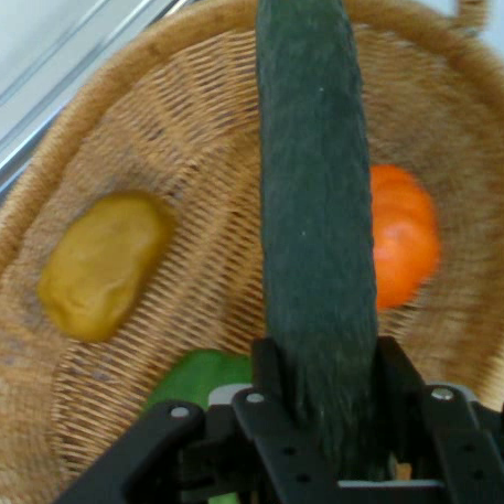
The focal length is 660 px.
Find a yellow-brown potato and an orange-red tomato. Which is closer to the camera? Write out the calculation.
Yellow-brown potato: pixel (103, 266), depth ≈ 35.7 cm
Orange-red tomato: pixel (403, 235), depth ≈ 31.6 cm
Comparison: 31.6 < 35.7
Answer: orange-red tomato
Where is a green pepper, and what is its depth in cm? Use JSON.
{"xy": [200, 381], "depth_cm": 34.4}
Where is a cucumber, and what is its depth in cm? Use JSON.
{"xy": [318, 216], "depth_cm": 16.8}
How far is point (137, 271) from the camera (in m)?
0.357
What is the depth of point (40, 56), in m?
0.525
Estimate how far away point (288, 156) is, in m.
0.176
